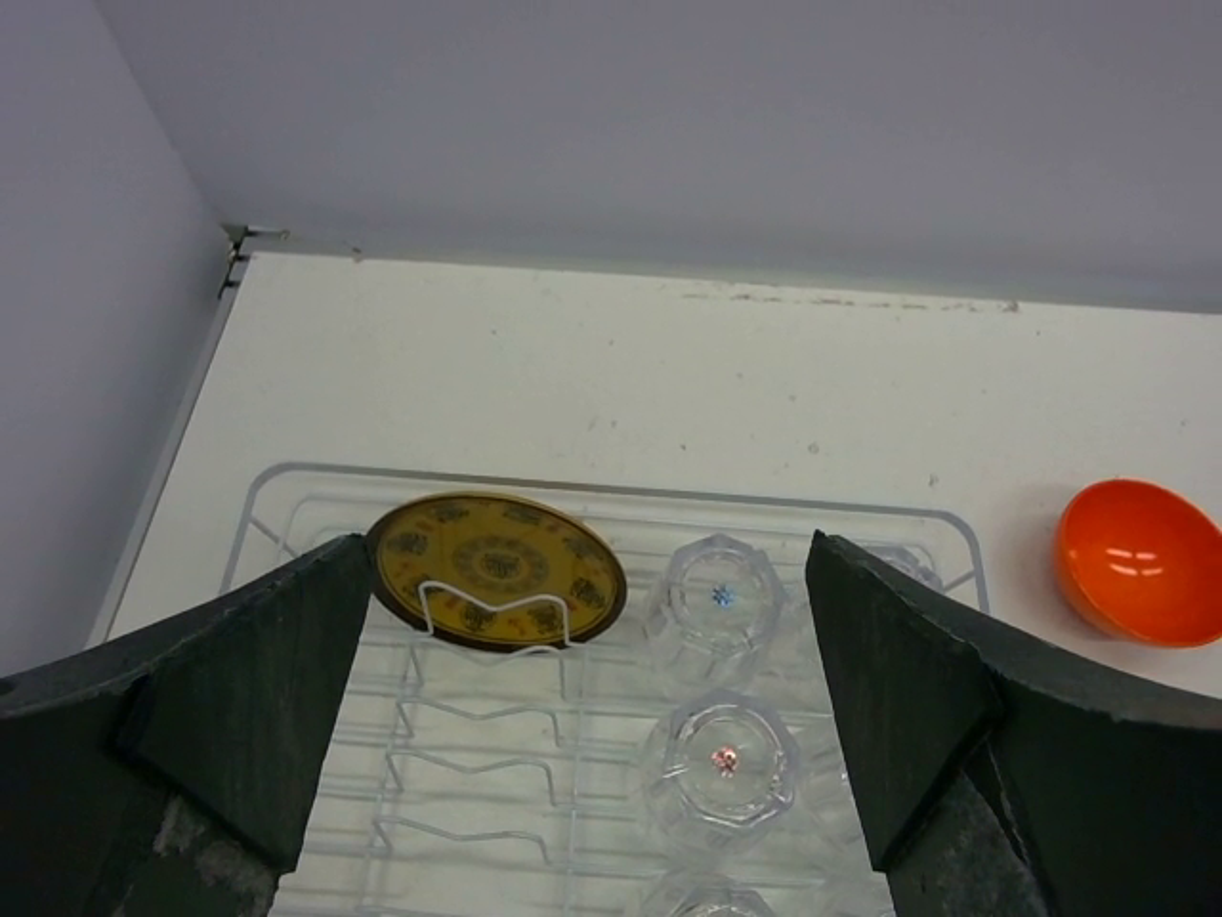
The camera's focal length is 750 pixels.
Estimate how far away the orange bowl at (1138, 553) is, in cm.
49.2
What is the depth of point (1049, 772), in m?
0.072
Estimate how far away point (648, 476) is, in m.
0.541
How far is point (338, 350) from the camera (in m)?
0.584
